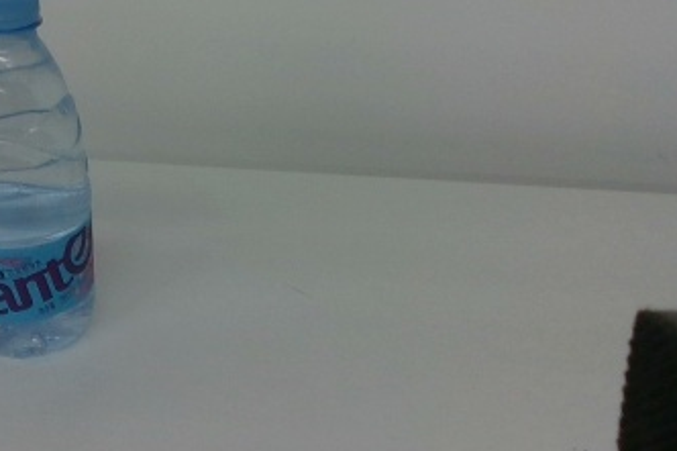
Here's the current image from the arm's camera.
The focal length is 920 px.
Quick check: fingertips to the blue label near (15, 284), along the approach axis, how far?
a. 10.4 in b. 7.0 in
a. 10.4 in

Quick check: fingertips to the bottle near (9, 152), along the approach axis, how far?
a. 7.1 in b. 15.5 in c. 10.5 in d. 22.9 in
c. 10.5 in

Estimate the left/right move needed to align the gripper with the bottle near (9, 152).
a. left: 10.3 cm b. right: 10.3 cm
a. left: 10.3 cm

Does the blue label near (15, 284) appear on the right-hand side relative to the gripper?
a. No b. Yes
a. No

